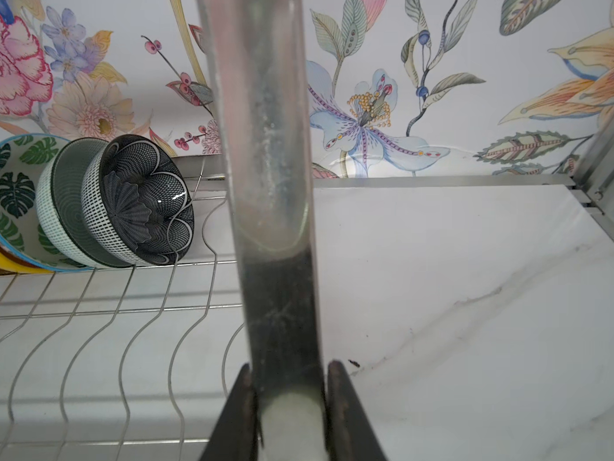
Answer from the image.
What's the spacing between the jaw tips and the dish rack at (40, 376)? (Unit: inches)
10.4 in

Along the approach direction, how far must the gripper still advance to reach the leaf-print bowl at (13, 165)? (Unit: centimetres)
16.9 cm

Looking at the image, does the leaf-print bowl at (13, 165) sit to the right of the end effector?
no

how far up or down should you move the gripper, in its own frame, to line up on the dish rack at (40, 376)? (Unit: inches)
5.2 in down

